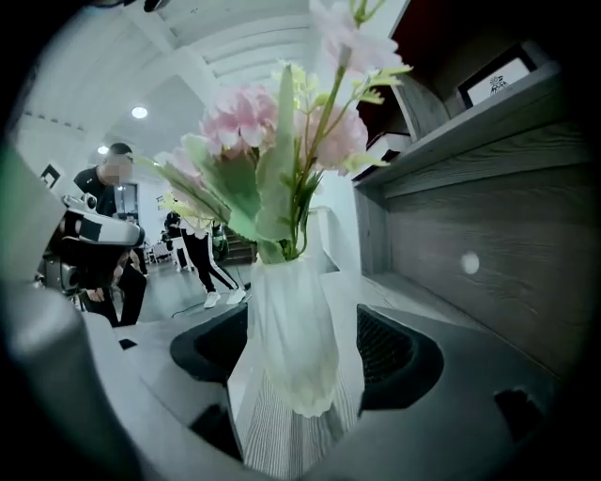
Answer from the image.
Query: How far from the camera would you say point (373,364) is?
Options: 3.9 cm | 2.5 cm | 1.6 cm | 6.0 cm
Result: 6.0 cm
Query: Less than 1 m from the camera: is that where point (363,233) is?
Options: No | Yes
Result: Yes
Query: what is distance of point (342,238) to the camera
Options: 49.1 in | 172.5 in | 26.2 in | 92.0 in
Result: 49.1 in
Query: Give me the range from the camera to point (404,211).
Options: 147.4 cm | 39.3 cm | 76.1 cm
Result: 39.3 cm
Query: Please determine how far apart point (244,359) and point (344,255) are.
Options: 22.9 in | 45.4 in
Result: 45.4 in
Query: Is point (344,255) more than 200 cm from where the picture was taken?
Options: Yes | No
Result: No
